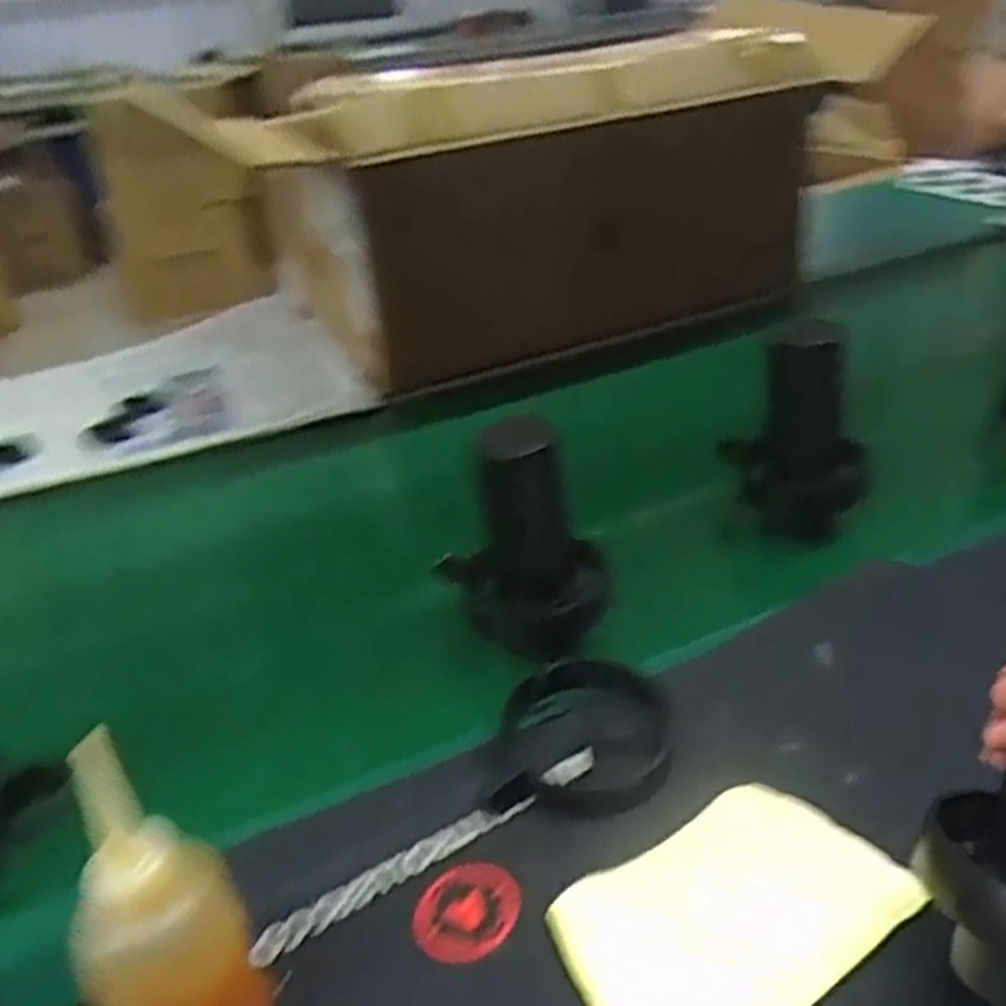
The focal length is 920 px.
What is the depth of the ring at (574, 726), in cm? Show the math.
Edges: (499, 739), (670, 739)
Actual size ~ 9.7 cm
Size in the image = 670 - 499 = 171 px
Depth = focal length * actual size / size in the image = 920 * 9.7 / 171 = 52.2 cm
